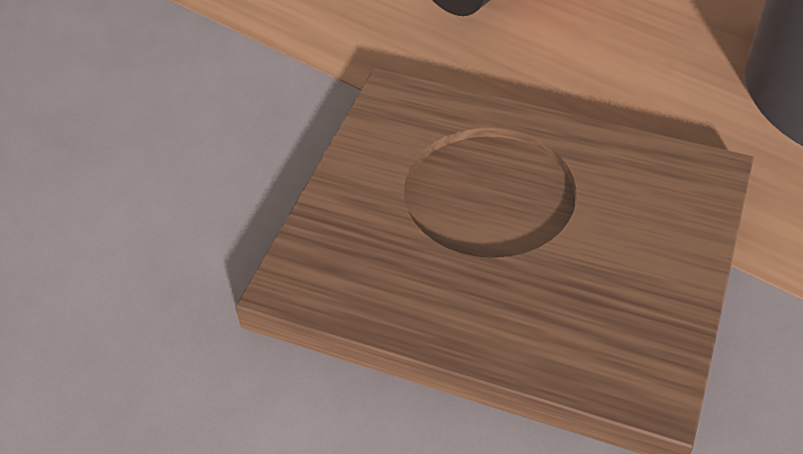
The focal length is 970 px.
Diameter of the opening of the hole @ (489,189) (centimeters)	5
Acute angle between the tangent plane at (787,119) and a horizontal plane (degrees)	90
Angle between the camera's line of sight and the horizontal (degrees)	51
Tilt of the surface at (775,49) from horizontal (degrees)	90
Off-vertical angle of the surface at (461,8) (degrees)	0
